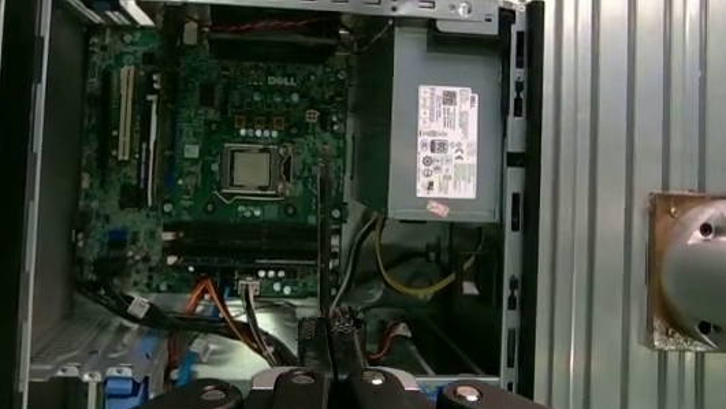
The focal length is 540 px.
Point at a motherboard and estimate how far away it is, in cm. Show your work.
Position in the image: (215, 157)
Endpoints: (82, 156), (345, 171)
Span in the image = √((345 − 82)² + (171 − 156)²) = 263 px
Actual span ≈ 24.3 cm
Distance from the camera = focal length × actual span ÷ span in the image = 540 × 24.3 ÷ 263 = 49.9 cm
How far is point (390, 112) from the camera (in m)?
0.383
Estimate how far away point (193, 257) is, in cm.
49.1
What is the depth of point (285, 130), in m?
0.511
